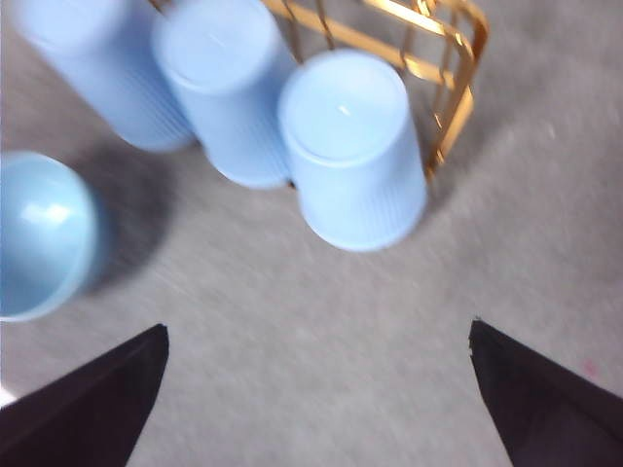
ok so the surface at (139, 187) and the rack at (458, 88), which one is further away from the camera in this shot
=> I think the surface at (139, 187).
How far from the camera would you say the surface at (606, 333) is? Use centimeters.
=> Its depth is about 29.1 cm.
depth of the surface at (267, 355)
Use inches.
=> Estimated at 12.9 in.
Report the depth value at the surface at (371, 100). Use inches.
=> Roughly 7.5 in.
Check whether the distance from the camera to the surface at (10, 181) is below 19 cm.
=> no
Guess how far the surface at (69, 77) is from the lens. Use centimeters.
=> Depth: 24.2 cm.
